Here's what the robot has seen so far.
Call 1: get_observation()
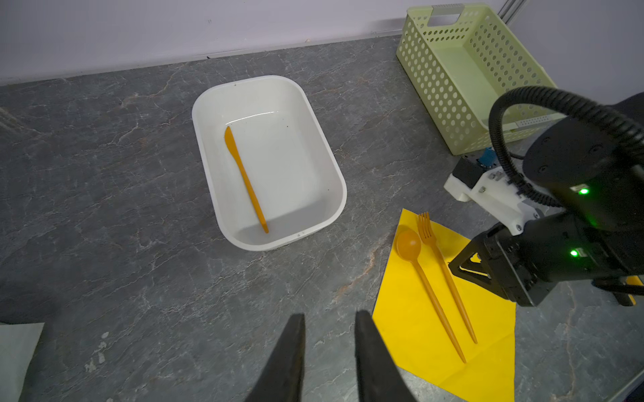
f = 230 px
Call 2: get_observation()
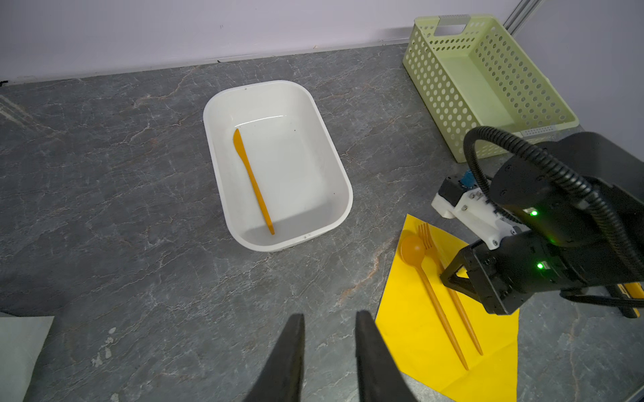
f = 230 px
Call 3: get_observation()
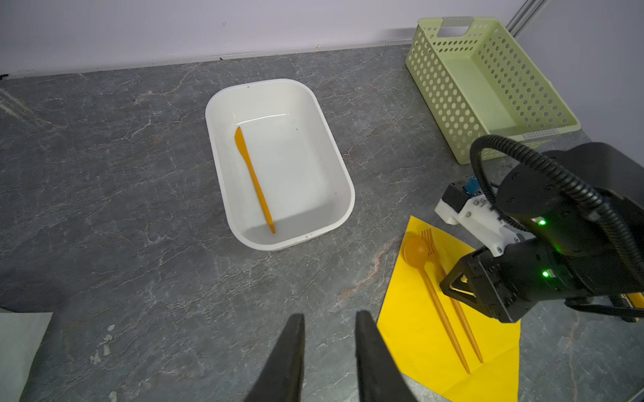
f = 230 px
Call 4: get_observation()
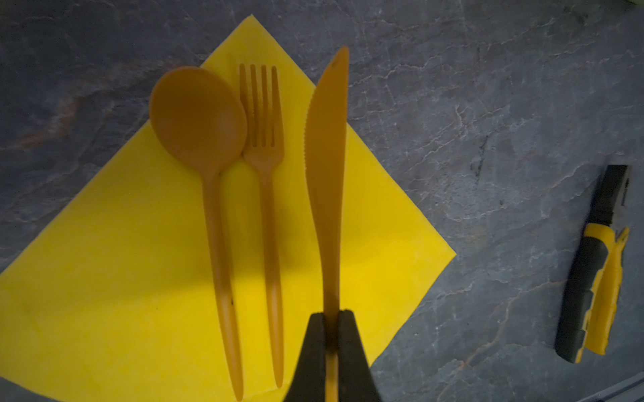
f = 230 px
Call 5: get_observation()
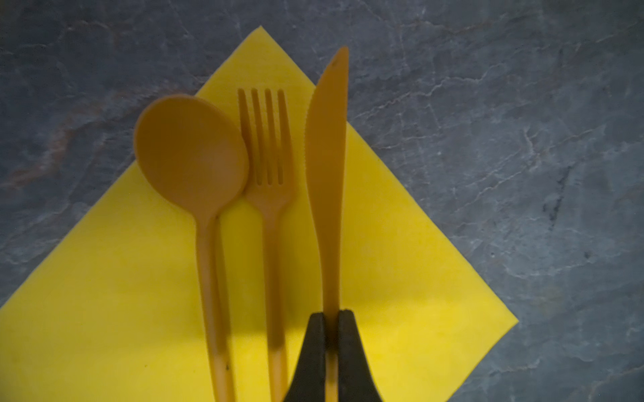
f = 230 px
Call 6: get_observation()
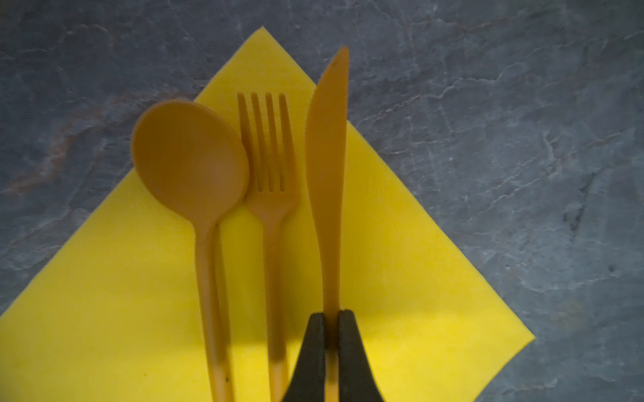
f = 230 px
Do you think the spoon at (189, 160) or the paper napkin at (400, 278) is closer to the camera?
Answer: The spoon
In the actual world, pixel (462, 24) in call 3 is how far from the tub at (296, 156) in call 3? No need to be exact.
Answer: 0.46 metres
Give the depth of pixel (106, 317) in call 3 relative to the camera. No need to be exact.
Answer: 0.27 metres
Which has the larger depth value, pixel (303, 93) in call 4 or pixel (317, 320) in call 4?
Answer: Pixel (303, 93) in call 4
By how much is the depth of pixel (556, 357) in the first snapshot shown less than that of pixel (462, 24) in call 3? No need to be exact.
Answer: 0.17 metres
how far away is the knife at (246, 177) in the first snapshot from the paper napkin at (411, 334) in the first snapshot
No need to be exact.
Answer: 0.32 metres
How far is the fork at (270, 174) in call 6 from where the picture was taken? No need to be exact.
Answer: 0.10 metres
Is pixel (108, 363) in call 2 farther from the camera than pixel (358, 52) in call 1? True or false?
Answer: False
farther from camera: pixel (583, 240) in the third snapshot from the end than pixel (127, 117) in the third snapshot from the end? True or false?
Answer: True
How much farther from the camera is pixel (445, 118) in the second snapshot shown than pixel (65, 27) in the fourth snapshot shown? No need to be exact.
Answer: 0.33 metres
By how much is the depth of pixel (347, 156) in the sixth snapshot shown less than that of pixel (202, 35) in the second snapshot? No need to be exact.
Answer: 0.33 metres
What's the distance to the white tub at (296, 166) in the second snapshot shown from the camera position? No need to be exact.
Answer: 0.38 metres
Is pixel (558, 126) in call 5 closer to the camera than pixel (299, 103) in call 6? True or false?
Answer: False
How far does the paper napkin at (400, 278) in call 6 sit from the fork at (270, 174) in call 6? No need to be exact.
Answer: 0.08 metres
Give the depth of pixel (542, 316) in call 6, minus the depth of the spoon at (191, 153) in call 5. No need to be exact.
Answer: 0.03 metres
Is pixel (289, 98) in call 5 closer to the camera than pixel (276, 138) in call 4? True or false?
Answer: True
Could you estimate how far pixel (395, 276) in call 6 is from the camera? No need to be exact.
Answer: 0.11 metres
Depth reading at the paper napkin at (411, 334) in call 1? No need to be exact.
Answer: 0.30 metres
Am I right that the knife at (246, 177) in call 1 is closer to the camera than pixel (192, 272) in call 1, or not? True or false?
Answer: False
